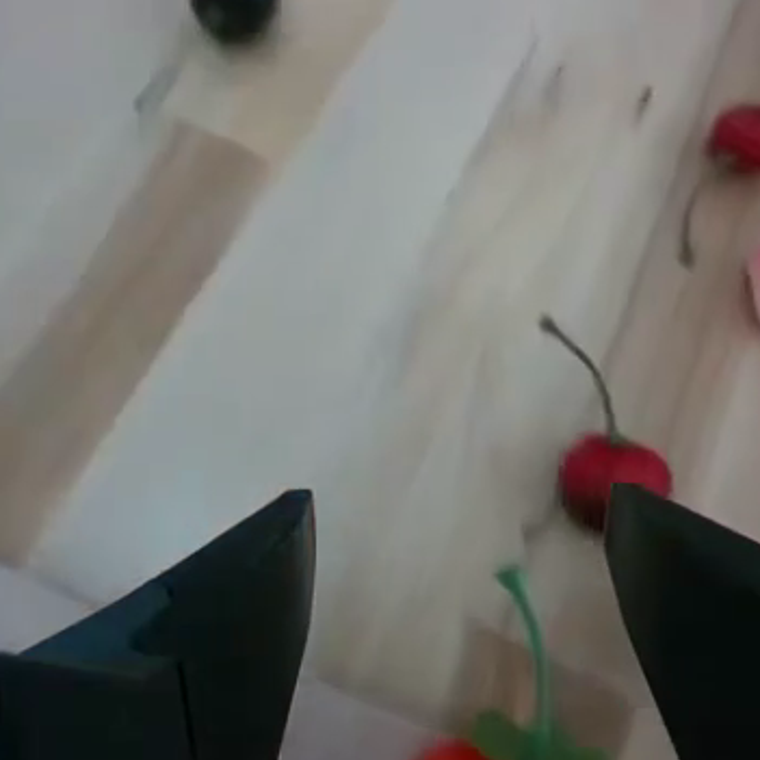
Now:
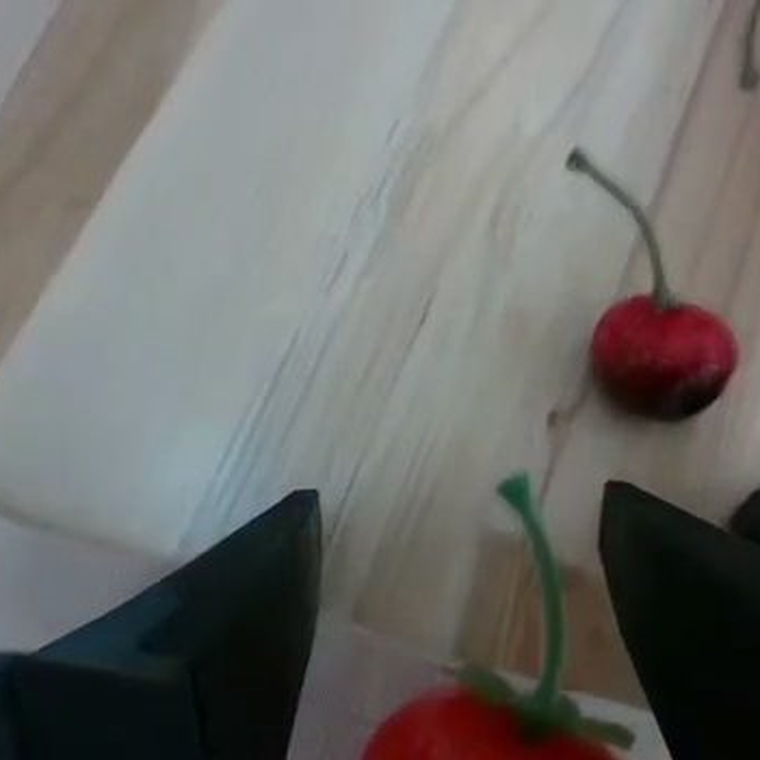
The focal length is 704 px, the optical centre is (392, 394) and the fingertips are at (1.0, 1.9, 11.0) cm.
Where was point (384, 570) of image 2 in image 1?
[385, 654]
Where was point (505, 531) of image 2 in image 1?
[487, 624]
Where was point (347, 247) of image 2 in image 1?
[362, 385]
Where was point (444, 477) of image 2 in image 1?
[438, 579]
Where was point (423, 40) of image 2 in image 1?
[427, 215]
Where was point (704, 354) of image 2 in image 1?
[646, 481]
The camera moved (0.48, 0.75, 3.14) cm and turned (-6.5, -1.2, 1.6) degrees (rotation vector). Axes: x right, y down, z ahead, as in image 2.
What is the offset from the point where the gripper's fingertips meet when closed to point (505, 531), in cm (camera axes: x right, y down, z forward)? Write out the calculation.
In image 1: (487, 624)
Lens distortion: small
Corrected for the turn = (487, 624) rotated by (6.5, 1.2, -1.6) degrees = (504, 536)
Disparity in y = 536 - 531 = 5 px, too small to triangulate
Estimated depth ~ 12.4 cm
Right of the camera = (x - centre x) * depth / focal length = (505 - 392) * 12.4 / 704 = 2.0 cm
Down from the camera = (y - centre y) * depth / focal length = (531 - 394) * 12.4 / 704 = 2.4 cm
From the fingertips = (right, down, depth) - fingertips = (2.0, 2.4, 12.4) - (1.0, 1.9, 11.0) = (1.0, 0.5, 1.4) cm
Between the fingers? maybe
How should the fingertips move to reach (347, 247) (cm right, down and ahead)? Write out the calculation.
In image 1: (362, 385)
Lens distortion: small
Corrected for the turn = (362, 385) rotated by (6.5, 1.2, -1.6) degrees = (375, 305)
Disparity in y = 305 - 247 = 58 px
Pixels from centre = 305 - 394 = -89 px
Depth = (focal length * move down - pixels from centre * move ahead) / disparity = (704 * 0.75 - (-89) * 3.14) / 58 = (528 - (-279.46)) / 58 = 807.46 / 58 = 13.9 cm
Right of the camera = (x - centre x) * depth / focal length = (347 - 392) * 13.9 / 704 = -0.9 cm
Down from the camera = (y - centre y) * depth / focal length = (247 - 394) * 13.9 / 704 = -2.9 cm
From the fingertips = (right, down, depth) - fingertips = (-0.9, -2.9, 13.9) - (1.0, 1.9, 11.0) = (-1.9, -4.8, 2.9) cm
Between the fingers? no
